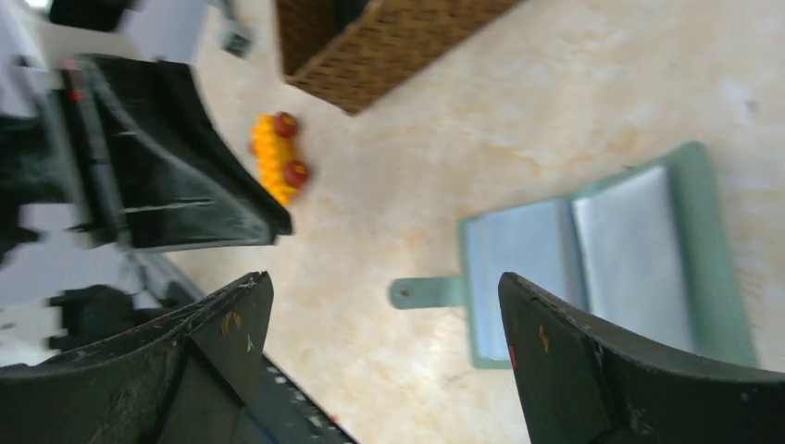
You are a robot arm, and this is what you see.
The along-axis distance from the fingertips to the yellow toy at [284, 171] works out to 8.8 inches.
Measured left/right from the fingertips, the yellow toy at [284, 171] sits 4.1 inches left.
